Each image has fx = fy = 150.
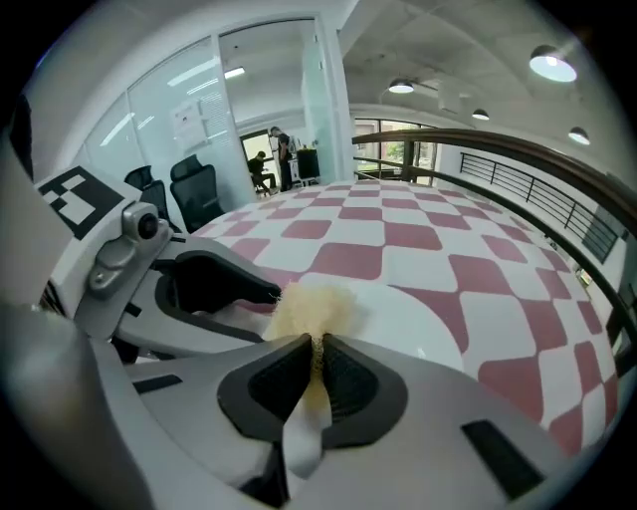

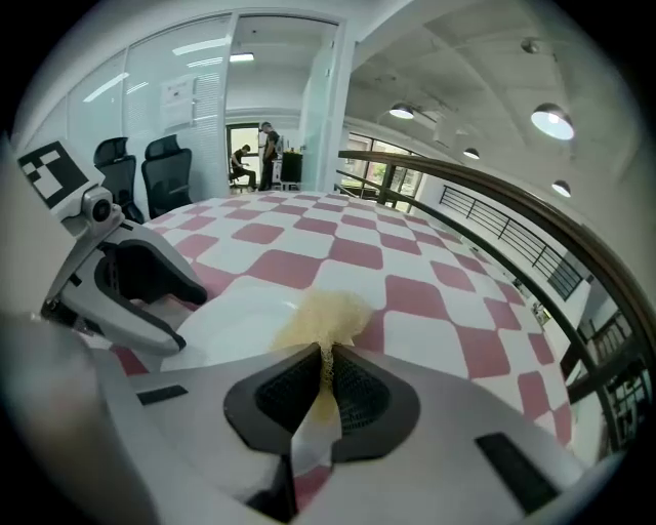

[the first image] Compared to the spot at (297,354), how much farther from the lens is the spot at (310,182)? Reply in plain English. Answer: 2247 mm.
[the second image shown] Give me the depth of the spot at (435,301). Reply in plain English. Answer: Roughly 173 mm.
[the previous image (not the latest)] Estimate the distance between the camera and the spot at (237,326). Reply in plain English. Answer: Its depth is about 133 mm.
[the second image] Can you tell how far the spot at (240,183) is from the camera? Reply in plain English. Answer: 2975 mm from the camera.
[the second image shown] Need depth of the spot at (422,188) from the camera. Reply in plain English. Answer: Looks like 4575 mm.
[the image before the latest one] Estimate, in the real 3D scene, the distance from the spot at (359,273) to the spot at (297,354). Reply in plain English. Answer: About 110 mm apart.
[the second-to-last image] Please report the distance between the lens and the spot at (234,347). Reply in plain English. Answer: It's 73 mm away.
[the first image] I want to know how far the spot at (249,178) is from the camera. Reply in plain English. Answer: 1209 mm, roughly.
